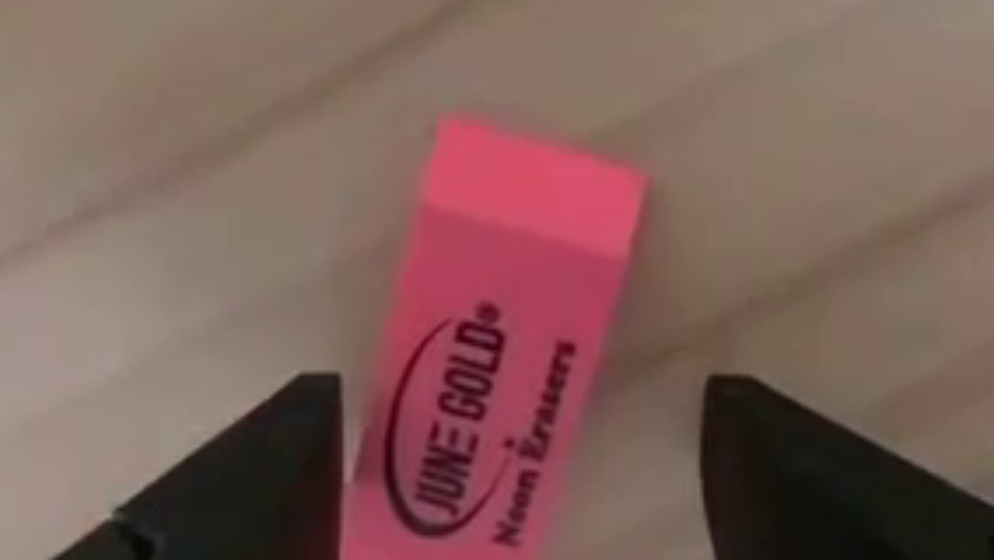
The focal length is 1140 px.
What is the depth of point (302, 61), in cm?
10.6
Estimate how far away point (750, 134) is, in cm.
10.1
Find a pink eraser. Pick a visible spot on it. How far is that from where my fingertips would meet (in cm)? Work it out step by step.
Where the fingertips would meet: at (539, 417), depth ≈ 10.9 cm
Pink eraser: at (519, 239), depth ≈ 10.4 cm
Ahead = object depth - fingertip depth = 10.4 - 10.9 = -0.5 cm
Right of the fingertips ≈ -0.2 cm
Down from the fingertips ≈ -1.7 cm
Distance = sqrt(ahead^2 + right^2 + down^2) = sqrt((-0.5)^2 + (-0.2)^2 + (-1.7)^2) = 1.8 cm
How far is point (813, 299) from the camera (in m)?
0.104
